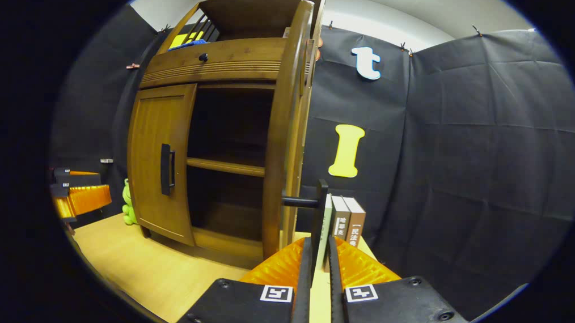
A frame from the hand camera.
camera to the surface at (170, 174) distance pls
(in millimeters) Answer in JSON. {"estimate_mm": 421}
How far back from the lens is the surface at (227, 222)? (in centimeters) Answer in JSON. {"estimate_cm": 67.7}
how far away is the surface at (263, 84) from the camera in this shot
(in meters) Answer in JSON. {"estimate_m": 0.394}
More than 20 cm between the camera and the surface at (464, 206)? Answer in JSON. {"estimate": true}
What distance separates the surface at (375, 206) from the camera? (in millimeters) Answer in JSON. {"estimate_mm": 1005}
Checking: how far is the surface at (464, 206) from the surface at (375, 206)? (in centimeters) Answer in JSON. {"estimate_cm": 57.5}
